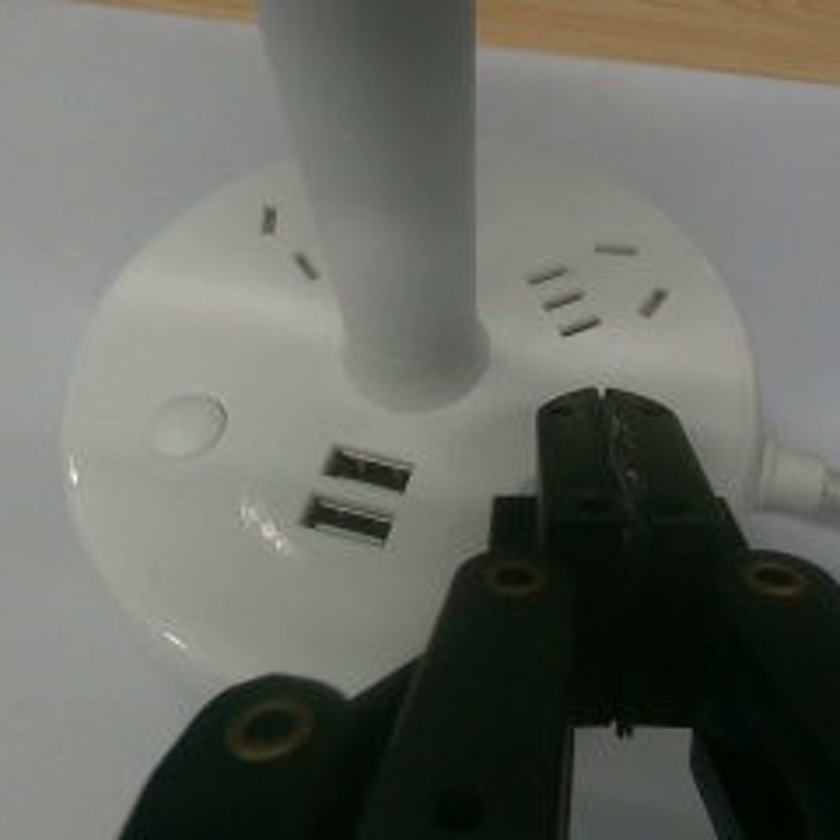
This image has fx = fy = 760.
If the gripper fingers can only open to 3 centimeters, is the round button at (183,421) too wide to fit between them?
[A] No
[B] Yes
A
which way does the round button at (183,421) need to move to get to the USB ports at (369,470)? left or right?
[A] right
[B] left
A
